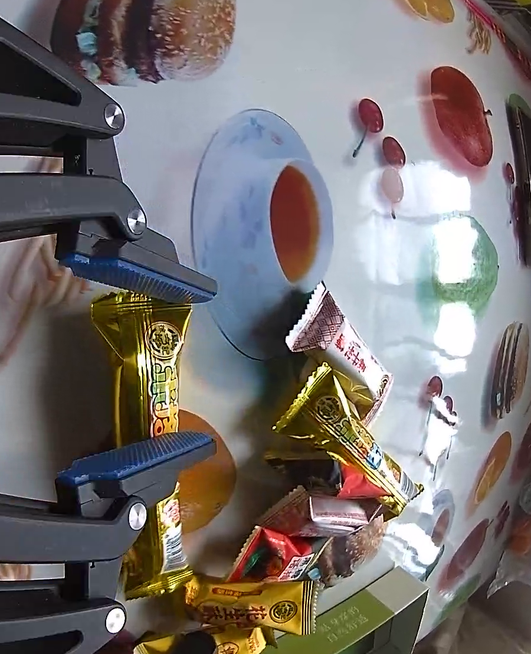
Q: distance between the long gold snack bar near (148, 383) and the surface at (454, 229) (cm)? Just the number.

20.6

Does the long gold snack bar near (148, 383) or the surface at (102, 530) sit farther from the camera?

long gold snack bar near (148, 383)

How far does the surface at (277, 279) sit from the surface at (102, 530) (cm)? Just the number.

12.0

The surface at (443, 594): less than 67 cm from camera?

yes

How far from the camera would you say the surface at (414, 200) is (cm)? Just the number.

19.0

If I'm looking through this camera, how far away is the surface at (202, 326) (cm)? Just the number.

14.4

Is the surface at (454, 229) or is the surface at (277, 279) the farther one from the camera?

surface at (454, 229)

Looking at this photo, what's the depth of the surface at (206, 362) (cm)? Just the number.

14.7

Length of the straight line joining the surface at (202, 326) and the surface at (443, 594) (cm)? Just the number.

42.8

